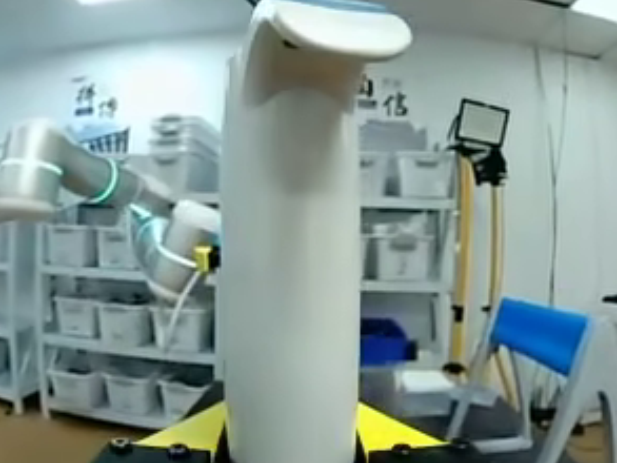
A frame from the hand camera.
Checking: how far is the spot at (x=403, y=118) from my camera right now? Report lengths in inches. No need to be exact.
109in
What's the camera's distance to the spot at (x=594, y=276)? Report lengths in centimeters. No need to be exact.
263cm
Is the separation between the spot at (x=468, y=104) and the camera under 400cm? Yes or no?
Yes
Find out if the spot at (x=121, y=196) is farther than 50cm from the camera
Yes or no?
Yes
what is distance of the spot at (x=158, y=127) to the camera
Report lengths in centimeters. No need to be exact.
231cm
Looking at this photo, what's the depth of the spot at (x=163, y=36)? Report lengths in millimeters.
2895mm
